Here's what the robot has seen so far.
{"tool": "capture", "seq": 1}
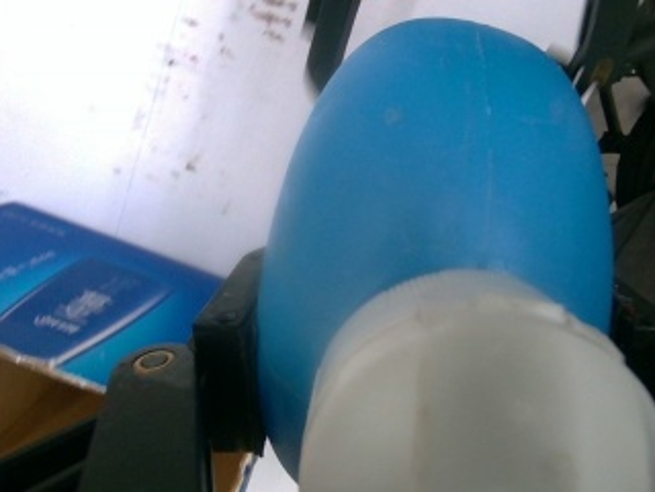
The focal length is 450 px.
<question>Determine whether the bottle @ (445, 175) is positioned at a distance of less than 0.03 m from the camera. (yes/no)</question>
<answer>No.</answer>
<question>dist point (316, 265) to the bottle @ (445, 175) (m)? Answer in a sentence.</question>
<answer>I get 0.029 m.</answer>
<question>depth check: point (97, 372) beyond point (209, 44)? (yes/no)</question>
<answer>No.</answer>
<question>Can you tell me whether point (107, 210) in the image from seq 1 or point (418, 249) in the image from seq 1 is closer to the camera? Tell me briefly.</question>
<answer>Point (418, 249) in the image from seq 1.</answer>
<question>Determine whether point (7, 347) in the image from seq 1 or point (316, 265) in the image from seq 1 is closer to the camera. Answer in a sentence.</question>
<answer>The nearer one is point (316, 265) in the image from seq 1.</answer>
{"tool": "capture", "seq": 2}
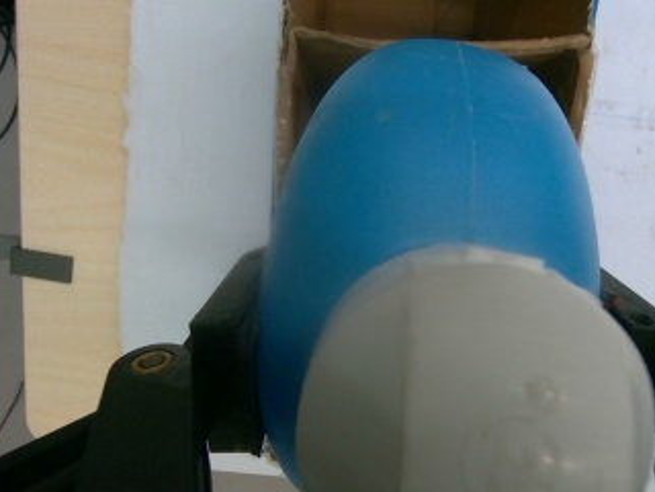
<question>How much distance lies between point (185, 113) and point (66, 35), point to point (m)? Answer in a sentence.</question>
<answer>It comes to 0.101 m.</answer>
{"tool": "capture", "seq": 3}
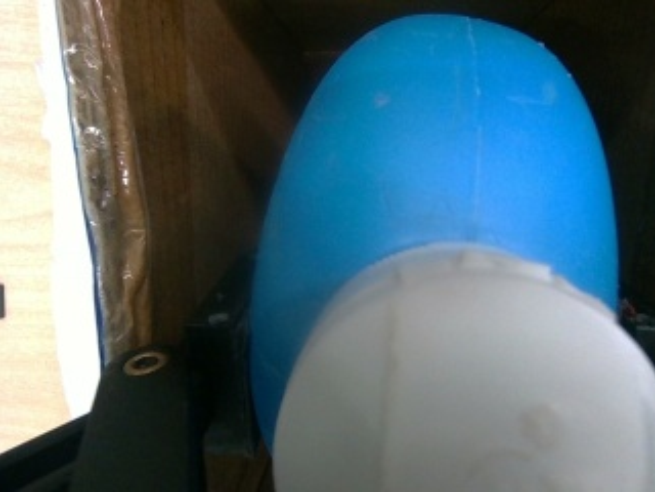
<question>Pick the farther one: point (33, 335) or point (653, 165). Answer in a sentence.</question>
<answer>It's point (33, 335).</answer>
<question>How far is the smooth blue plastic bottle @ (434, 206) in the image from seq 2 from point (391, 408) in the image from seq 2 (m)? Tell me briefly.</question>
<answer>Close to 0.028 m.</answer>
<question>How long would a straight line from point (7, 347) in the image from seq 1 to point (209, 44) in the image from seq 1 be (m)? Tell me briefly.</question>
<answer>Best guess: 0.232 m.</answer>
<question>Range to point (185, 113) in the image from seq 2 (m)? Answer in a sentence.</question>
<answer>It's roughly 0.314 m from the lens.</answer>
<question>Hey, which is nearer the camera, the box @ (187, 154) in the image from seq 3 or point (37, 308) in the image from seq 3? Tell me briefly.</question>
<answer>Closer: the box @ (187, 154) in the image from seq 3</answer>
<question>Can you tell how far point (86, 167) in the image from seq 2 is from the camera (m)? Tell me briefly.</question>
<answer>Somewhere near 0.339 m.</answer>
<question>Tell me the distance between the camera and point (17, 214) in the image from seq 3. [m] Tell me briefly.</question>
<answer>0.269 m from the camera.</answer>
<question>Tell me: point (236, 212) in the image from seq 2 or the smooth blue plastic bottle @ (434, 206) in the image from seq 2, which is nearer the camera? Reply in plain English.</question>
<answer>The smooth blue plastic bottle @ (434, 206) in the image from seq 2, it seems.</answer>
